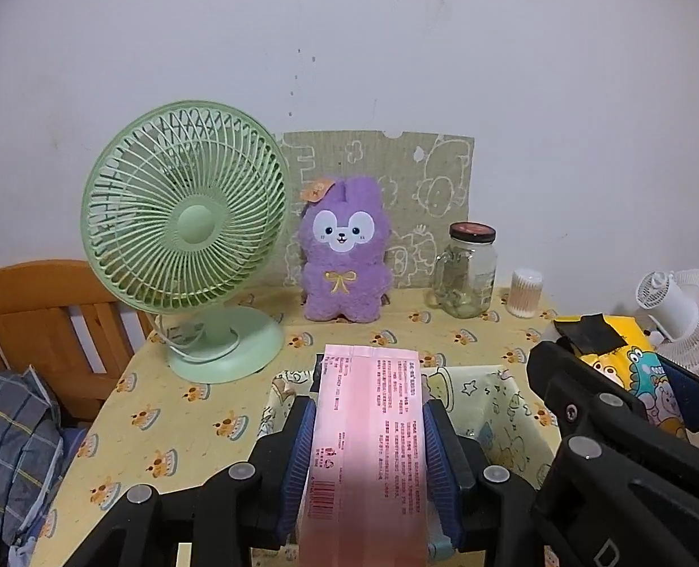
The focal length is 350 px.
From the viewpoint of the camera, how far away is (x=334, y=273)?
502mm

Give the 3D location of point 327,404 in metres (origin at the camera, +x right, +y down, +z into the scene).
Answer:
(-0.008, 0.042, 0.116)

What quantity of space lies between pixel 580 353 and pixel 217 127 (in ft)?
1.05

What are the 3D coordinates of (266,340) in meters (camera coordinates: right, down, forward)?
(-0.114, 0.076, 0.464)

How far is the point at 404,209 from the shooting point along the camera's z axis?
1.898 ft

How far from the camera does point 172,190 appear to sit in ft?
0.91

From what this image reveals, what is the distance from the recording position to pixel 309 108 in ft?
1.65

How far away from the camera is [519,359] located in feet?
1.39

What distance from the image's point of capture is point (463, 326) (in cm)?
51.1

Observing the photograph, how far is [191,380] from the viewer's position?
403mm

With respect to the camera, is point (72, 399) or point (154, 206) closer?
point (154, 206)

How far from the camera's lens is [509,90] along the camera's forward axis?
1.611 ft

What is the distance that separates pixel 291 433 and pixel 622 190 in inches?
31.59

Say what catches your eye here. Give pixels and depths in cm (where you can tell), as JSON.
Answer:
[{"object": "pink tissue pack", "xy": [368, 464], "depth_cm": 9.8}, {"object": "glass jar", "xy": [467, 272]}, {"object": "cotton swab tub", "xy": [526, 292], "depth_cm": 51.4}, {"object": "pale fabric basket", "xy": [509, 419], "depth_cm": 23.6}, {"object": "green desk fan", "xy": [187, 227], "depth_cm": 28.1}, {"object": "purple plush bunny", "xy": [345, 255], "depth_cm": 49.8}]

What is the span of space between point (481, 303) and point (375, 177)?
267 mm

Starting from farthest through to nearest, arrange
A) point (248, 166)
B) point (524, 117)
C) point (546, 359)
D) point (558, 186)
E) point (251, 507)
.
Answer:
point (558, 186), point (524, 117), point (248, 166), point (546, 359), point (251, 507)

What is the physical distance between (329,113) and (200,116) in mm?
285

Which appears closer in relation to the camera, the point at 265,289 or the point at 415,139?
the point at 415,139
